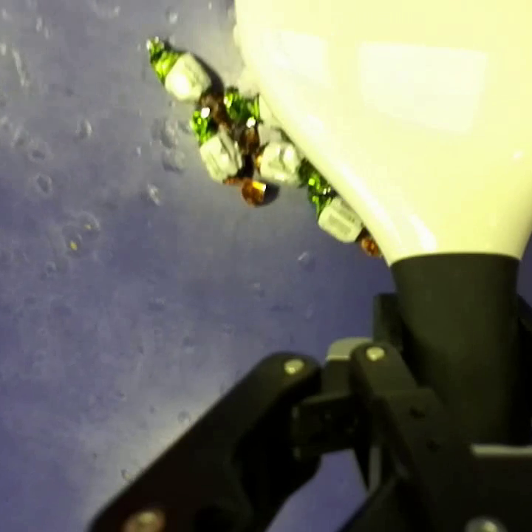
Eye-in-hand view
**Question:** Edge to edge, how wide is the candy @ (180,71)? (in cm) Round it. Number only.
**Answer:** 2

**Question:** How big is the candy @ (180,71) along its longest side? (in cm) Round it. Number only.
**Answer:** 4

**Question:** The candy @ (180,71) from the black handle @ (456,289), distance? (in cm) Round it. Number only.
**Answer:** 21

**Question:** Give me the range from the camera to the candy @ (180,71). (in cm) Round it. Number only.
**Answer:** 28

